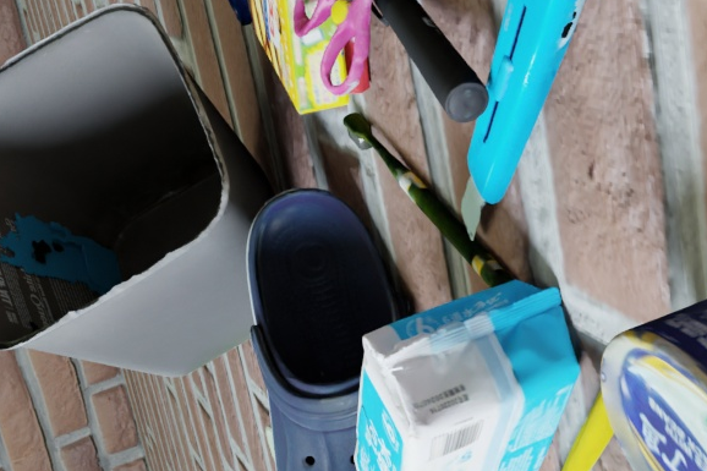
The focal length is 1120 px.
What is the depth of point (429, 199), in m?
0.602
